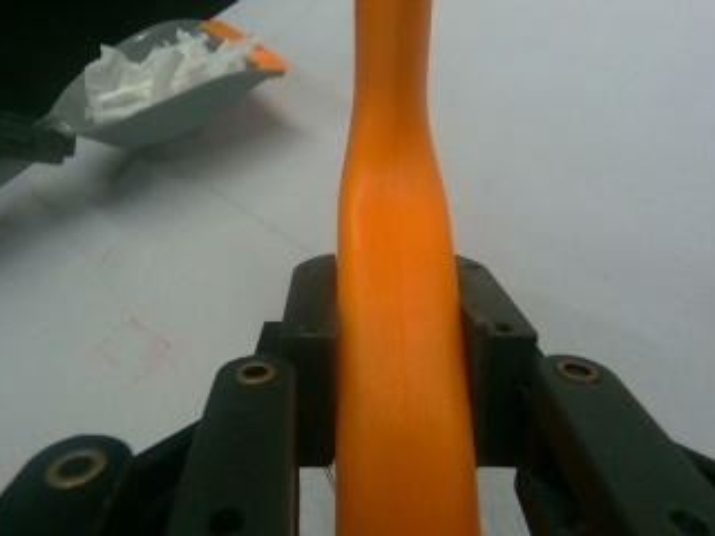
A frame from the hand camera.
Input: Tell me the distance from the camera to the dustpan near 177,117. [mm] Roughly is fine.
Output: 316
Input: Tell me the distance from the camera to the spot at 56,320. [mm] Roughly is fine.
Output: 287
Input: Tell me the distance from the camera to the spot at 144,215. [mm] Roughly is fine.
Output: 333
